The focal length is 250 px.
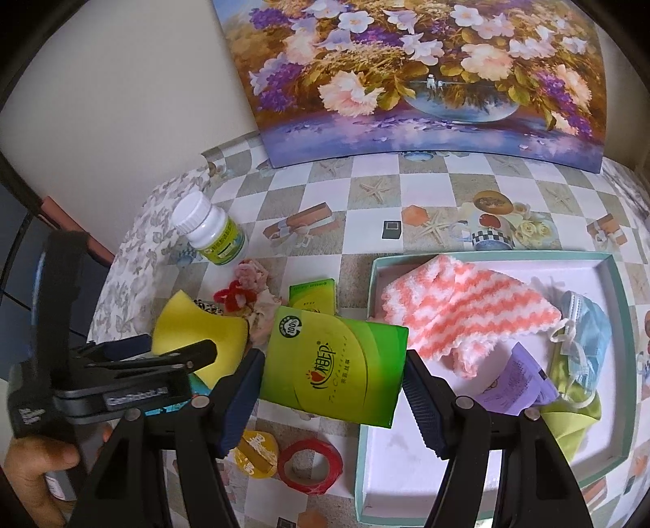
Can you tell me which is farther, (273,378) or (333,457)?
(333,457)

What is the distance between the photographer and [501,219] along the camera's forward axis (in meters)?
0.229

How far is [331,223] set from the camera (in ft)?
0.964

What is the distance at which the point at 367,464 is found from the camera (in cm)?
16.4

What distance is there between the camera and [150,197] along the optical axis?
553 millimetres

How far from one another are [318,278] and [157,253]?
0.354m

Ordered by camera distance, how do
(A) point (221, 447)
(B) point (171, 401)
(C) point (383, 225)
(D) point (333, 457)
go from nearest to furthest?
1. (A) point (221, 447)
2. (B) point (171, 401)
3. (D) point (333, 457)
4. (C) point (383, 225)

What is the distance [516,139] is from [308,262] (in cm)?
35.1

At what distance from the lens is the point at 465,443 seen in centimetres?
5.4

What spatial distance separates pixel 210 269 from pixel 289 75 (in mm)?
303

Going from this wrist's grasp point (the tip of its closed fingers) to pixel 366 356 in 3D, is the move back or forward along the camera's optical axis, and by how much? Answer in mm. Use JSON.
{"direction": "back", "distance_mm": 27}

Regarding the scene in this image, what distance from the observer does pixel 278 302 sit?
0.252 meters

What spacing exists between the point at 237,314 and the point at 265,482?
0.179 m

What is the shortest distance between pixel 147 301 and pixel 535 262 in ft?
1.810

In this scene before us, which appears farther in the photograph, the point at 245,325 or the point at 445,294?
the point at 245,325

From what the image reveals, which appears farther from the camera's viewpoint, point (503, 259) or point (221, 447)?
point (503, 259)

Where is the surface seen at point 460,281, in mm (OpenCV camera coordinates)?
(112, -4, 193)

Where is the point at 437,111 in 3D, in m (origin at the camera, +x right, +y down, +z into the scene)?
(0.146, -0.237, 0.252)

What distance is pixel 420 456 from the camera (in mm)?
162

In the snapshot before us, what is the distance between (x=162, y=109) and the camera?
0.363 metres

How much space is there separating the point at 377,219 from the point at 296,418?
228 mm

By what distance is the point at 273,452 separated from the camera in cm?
18.6

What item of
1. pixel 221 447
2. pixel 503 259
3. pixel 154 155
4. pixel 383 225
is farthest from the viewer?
pixel 154 155

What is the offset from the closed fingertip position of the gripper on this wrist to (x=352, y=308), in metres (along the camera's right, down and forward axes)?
(0.021, -0.015, 0.112)

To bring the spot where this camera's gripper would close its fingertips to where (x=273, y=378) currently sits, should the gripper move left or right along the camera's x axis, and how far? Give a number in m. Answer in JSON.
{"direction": "left", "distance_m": 0.026}

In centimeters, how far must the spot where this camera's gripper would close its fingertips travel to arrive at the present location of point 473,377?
12.2

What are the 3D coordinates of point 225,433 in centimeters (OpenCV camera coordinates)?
(-3.3, 4.7, 6.5)
